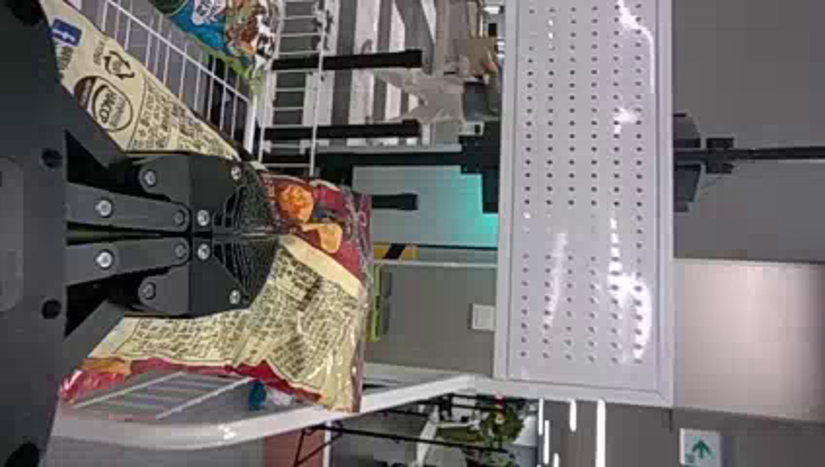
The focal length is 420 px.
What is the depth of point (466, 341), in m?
2.091
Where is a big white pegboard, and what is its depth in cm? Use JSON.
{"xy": [584, 195], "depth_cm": 50.7}
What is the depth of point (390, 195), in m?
1.768
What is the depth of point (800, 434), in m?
2.012
